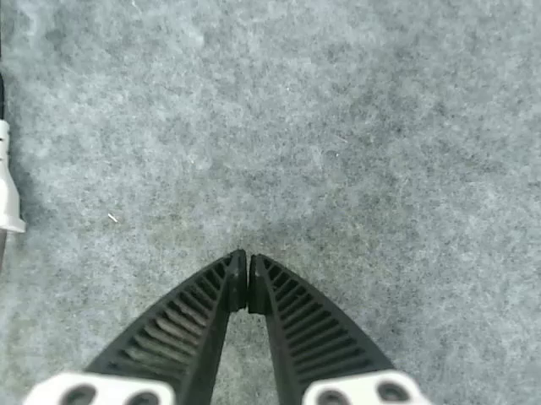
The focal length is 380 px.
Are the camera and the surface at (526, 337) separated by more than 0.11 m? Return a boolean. true
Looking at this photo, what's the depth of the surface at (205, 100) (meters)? 0.144
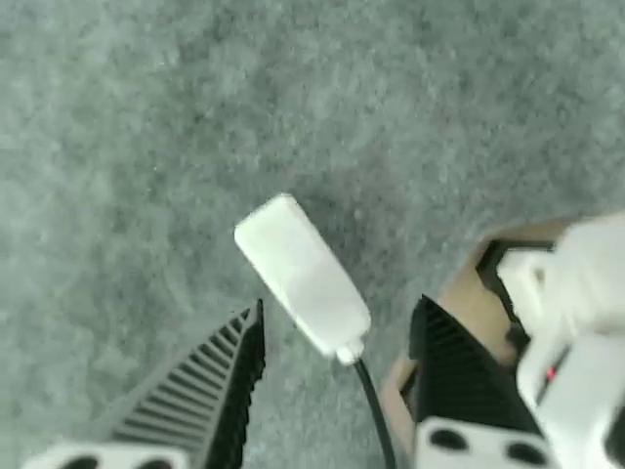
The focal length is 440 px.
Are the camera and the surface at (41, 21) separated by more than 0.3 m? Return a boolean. false
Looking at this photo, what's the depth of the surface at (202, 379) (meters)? 0.092
